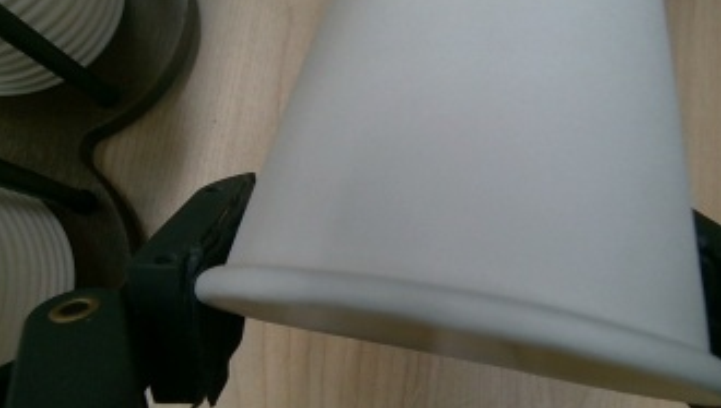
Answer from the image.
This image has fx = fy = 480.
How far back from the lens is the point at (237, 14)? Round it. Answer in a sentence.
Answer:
It's roughly 19 cm from the lens.
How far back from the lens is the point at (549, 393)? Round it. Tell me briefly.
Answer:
Roughly 17 cm from the viewpoint.
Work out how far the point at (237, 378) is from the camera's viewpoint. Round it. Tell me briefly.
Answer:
17 cm.
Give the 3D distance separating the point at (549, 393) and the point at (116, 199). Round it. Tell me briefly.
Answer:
About 17 cm apart.
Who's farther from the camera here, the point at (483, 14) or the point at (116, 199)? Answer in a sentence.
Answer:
The point at (116, 199) is deeper.
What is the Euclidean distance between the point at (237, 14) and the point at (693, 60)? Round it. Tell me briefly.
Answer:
Estimated: 20 cm.
